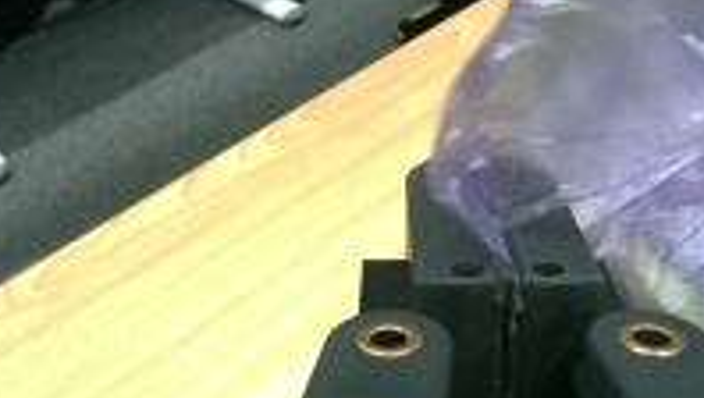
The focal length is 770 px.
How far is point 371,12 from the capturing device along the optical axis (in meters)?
1.932

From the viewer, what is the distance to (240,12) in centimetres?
202.0

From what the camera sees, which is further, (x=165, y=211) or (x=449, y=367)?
(x=165, y=211)

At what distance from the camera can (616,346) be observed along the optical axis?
2.84 inches

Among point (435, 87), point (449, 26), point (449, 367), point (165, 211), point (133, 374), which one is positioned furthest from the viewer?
point (449, 26)

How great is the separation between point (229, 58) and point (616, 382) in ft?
6.075

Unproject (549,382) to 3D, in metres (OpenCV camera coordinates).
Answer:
(0.022, 0.020, 0.083)

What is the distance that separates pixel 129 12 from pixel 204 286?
186.0 centimetres

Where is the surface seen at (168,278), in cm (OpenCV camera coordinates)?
(-9.3, 4.1, 40.4)

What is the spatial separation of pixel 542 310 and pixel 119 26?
211.6 cm

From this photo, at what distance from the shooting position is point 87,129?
171.3cm

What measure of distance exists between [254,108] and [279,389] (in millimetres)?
1387

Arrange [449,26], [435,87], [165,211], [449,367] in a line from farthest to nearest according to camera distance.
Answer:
1. [449,26]
2. [435,87]
3. [165,211]
4. [449,367]

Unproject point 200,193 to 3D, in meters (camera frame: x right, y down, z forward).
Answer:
(-0.086, -0.003, 0.453)

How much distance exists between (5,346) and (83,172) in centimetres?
128.2

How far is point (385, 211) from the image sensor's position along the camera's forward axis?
41.7 cm

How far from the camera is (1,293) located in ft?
1.360

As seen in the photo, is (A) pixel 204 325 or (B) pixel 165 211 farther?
(B) pixel 165 211

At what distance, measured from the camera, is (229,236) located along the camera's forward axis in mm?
422

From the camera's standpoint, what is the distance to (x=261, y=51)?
185.8 centimetres

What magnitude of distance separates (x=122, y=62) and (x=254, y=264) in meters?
1.626

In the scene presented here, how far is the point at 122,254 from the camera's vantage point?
1.388ft
